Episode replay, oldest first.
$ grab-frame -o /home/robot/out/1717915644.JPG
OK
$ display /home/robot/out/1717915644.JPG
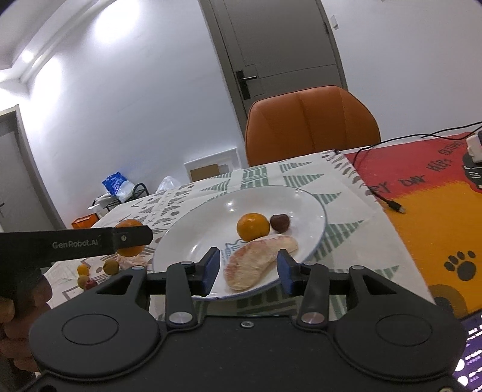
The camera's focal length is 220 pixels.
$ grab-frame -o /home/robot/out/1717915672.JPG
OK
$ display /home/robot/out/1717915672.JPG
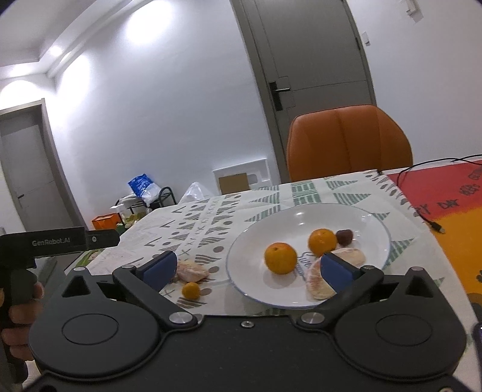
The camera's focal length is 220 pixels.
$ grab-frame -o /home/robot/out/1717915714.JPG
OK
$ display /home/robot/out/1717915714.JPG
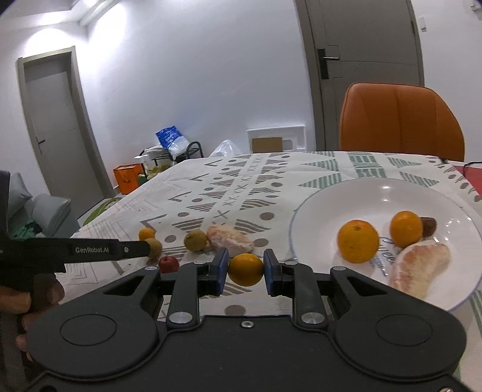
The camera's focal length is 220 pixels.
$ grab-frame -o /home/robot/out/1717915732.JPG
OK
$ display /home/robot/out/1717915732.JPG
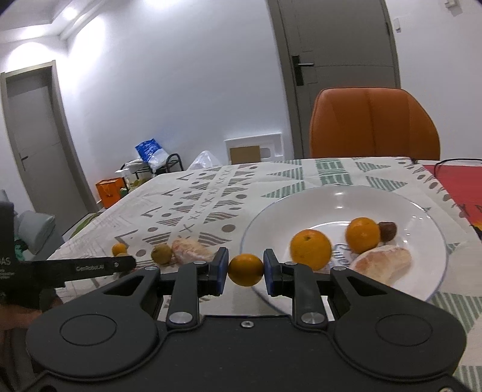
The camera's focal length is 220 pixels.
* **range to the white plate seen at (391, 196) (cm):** 23.5
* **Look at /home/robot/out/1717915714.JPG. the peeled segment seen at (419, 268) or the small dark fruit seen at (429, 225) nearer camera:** peeled segment
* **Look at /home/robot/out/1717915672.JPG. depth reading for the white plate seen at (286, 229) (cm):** 34.4
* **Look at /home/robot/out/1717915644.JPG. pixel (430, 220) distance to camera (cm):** 21.1
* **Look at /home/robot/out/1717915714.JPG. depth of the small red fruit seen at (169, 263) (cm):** 22.8
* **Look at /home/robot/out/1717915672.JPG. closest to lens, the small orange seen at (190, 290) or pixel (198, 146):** small orange seen at (190, 290)
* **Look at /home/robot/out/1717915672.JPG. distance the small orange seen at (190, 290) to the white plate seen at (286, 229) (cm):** 17.0
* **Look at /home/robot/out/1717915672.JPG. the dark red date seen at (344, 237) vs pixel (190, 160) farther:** pixel (190, 160)
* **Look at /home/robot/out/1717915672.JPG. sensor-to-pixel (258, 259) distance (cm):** 30.6
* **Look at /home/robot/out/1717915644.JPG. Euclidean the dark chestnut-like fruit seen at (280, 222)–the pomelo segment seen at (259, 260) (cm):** 6.5
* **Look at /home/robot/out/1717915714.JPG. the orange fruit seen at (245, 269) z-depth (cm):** 11.6
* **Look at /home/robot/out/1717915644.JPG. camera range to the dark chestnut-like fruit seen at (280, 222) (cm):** 26.9
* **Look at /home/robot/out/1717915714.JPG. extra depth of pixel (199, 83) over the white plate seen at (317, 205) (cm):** 144.0
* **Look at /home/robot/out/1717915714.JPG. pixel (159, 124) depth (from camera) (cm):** 200.7
